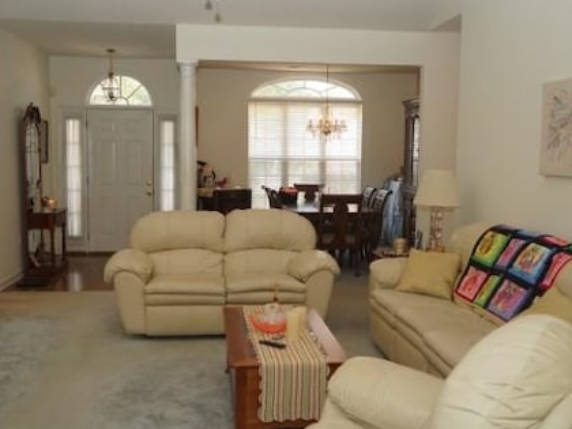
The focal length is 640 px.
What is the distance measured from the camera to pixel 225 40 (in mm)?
6221

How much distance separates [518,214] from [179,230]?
2578mm

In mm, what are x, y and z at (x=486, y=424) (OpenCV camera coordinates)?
(419, 438, 1347)

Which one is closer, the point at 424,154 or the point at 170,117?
the point at 424,154

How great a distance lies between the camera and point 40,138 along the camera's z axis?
762 centimetres

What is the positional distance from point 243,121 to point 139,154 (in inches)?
61.8

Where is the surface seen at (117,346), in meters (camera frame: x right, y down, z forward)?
(-1.21, 0.95, 4.58)

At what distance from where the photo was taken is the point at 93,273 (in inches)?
288

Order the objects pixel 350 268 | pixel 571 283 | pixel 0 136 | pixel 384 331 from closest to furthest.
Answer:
1. pixel 571 283
2. pixel 384 331
3. pixel 0 136
4. pixel 350 268

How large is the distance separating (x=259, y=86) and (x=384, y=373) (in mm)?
7343

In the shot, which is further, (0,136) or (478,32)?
(0,136)

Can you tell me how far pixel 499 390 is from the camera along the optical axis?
1.37 metres

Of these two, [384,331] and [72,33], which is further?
[72,33]

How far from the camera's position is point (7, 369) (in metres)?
4.07

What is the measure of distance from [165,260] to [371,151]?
5.06 meters

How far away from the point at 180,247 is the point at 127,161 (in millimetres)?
3782

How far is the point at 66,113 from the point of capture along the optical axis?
8457 millimetres

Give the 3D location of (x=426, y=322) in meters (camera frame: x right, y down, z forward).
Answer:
(0.80, 0.61, 3.64)

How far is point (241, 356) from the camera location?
3148 millimetres

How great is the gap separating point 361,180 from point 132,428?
6771 mm

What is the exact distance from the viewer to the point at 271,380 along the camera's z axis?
9.91ft

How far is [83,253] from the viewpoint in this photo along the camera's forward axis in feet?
28.2

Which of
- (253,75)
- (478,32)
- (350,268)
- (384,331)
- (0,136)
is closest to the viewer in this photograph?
(384,331)
